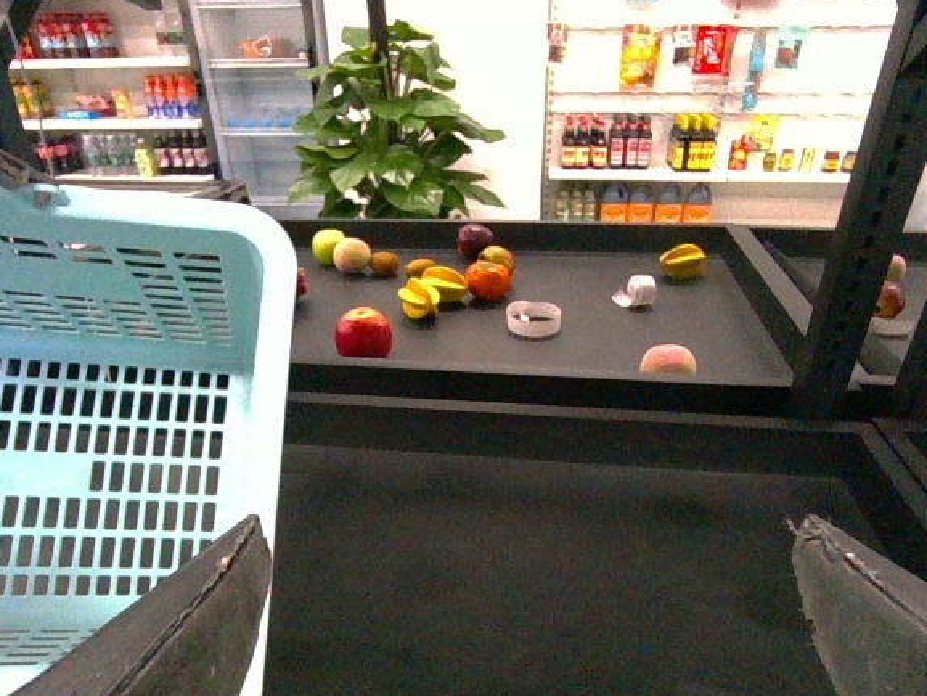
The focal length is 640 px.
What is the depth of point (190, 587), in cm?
8.0
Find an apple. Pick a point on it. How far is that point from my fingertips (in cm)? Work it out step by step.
Where the fingertips would meet: at (515, 530), depth ~ 10.0 cm
Apple: at (362, 327), depth ~ 103.0 cm
Ahead = object depth - fingertip depth = 103.0 - 10.0 = 93.0 cm
Right of the fingertips ~ -17.3 cm
Down from the fingertips ~ -11.8 cm
Total distance = sqrt(ahead**2 + right**2 + down**2) = sqrt(93.0**2 + (-17.3)**2 + (-11.8)**2) = 95.3 cm
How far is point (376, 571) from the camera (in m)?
0.653
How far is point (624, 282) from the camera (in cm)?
131.6
